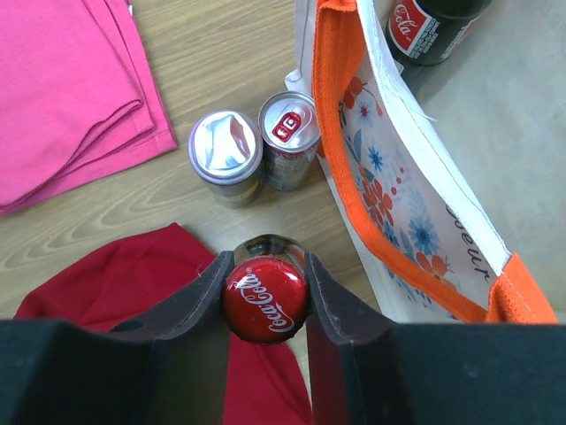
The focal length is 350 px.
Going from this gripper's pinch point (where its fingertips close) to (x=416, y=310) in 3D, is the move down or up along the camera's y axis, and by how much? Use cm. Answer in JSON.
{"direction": "down", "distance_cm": 7.1}

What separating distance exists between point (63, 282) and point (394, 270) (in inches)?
12.56

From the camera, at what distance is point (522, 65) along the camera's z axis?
0.886 ft

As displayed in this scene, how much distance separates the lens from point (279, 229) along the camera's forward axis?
392mm

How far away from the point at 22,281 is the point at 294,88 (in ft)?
1.23

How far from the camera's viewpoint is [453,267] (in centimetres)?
23.5

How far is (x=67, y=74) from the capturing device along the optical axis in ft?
1.25

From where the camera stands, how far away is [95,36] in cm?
38.7

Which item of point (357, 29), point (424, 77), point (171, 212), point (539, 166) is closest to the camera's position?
point (357, 29)

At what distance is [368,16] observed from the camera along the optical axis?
161mm

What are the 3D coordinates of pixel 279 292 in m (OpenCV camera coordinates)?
(-0.002, 0.022, 0.102)

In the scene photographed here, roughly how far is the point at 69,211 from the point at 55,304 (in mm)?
105

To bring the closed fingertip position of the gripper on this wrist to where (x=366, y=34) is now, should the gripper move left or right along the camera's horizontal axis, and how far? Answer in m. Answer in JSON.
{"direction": "right", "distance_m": 0.045}

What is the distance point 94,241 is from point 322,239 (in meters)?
0.26

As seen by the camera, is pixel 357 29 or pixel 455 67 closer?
pixel 357 29

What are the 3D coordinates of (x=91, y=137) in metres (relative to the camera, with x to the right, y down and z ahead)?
(-0.208, -0.085, 0.368)

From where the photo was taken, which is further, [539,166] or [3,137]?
[3,137]

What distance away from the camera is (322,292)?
9.7 cm

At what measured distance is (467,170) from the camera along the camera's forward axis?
0.37m

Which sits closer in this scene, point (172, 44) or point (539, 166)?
point (539, 166)

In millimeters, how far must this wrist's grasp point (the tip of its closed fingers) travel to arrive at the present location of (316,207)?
253

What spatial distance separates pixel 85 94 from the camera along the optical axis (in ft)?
1.23

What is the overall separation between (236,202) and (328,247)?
0.12 m

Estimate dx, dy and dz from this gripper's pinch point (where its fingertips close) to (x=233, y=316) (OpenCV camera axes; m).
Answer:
(-0.006, 0.005, -0.068)

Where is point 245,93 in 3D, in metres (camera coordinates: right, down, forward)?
(-0.048, -0.148, 0.415)

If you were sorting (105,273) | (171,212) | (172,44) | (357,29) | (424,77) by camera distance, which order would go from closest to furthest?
(357,29) < (424,77) < (105,273) < (171,212) < (172,44)

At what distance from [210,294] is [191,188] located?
31.9cm
